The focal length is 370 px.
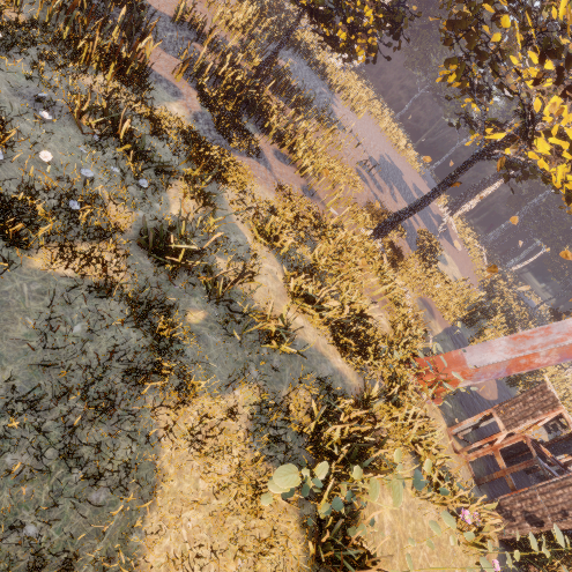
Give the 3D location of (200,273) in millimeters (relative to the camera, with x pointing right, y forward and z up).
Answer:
(-2256, 9745, 303)

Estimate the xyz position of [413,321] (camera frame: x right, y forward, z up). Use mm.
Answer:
(6012, 17520, -1752)

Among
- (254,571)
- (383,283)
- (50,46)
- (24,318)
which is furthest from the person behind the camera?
(383,283)

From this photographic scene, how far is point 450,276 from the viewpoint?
30.2m

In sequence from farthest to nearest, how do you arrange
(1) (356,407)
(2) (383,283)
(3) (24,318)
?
(2) (383,283)
(1) (356,407)
(3) (24,318)

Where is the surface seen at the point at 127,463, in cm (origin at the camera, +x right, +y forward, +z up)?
(-248, 556, -279)

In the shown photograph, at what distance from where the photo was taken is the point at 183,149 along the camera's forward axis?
1276cm

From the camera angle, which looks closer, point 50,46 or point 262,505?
point 262,505

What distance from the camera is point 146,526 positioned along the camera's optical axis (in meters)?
5.52

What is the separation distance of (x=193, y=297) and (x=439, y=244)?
27.6 m

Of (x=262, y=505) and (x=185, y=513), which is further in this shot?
(x=262, y=505)

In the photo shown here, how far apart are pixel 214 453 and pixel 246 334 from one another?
3282 mm

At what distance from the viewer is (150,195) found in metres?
10.4

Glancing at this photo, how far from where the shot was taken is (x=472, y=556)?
32.9 ft

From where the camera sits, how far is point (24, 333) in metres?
6.12

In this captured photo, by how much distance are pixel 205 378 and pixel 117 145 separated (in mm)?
7358

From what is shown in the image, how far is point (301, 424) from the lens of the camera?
866 cm

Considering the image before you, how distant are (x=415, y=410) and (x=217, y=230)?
8.58 m

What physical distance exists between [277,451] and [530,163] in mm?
18179

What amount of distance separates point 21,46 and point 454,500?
1769 centimetres

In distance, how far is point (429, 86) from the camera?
66.1m

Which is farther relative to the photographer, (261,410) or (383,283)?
(383,283)

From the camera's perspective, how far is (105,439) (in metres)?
5.93
